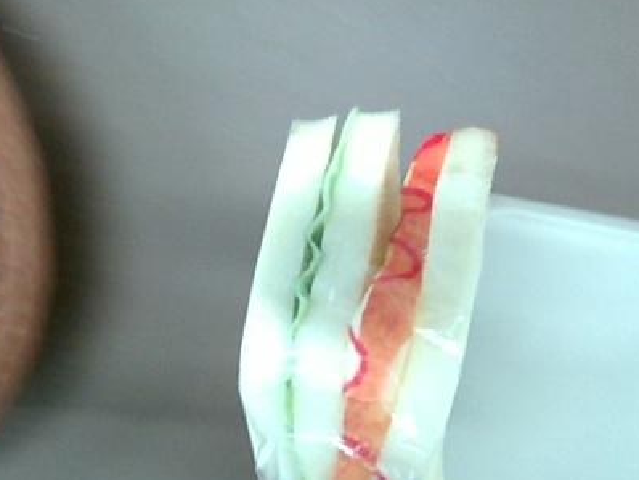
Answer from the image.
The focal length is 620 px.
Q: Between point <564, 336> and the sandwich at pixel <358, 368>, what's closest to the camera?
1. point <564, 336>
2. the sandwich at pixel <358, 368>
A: 2
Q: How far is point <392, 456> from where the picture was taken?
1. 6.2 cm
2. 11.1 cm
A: 2
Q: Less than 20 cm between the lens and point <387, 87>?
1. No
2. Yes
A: 1
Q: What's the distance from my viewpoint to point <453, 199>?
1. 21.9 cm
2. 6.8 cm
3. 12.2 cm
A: 3
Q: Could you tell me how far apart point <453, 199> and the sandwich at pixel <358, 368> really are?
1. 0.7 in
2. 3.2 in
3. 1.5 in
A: 3
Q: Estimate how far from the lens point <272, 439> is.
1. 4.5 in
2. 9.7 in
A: 1
